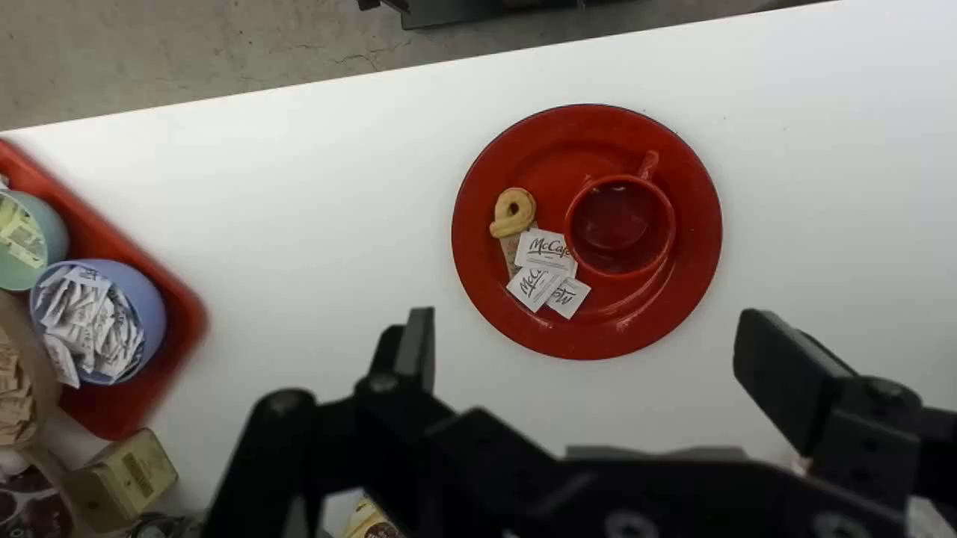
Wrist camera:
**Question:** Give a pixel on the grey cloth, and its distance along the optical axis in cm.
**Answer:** No grey cloth in view, so I can't say.

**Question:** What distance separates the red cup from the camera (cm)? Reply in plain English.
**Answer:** I'd estimate 54.3 cm.

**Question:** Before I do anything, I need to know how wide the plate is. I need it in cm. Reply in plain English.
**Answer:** About 26.8 cm across.

